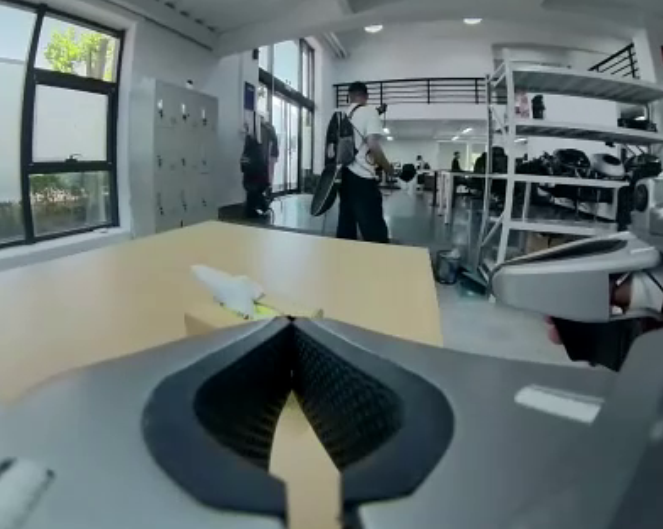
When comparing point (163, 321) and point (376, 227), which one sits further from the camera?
point (376, 227)

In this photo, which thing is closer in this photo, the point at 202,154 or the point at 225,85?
the point at 202,154

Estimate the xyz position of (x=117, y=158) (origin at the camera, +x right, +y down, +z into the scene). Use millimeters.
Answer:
(-2194, -990, 1918)

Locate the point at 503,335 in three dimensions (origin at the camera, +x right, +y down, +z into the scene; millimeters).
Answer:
(1139, 515, 1638)

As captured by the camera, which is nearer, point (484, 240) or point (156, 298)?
point (156, 298)

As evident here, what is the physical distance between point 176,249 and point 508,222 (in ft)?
6.96

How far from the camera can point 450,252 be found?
2.38 m

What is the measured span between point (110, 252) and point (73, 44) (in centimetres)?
250.2

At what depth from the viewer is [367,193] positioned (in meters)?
1.95

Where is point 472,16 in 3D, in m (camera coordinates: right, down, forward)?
(1.512, -2.254, 1.626)

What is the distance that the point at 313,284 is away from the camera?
631 mm

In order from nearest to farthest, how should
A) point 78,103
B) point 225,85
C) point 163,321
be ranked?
point 163,321 → point 78,103 → point 225,85

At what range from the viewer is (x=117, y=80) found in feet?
5.18

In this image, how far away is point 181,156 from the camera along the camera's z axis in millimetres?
2019

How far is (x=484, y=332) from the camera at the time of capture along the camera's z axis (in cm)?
169.2

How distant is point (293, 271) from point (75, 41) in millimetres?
2939

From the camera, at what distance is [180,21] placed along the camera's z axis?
5.472ft

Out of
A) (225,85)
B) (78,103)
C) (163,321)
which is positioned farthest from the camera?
(225,85)

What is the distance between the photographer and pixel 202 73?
2.36 m

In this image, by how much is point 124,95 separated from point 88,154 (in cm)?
70.7

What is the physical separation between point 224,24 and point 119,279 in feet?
10.99

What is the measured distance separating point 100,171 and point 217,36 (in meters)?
2.31

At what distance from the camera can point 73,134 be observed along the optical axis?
1431 millimetres
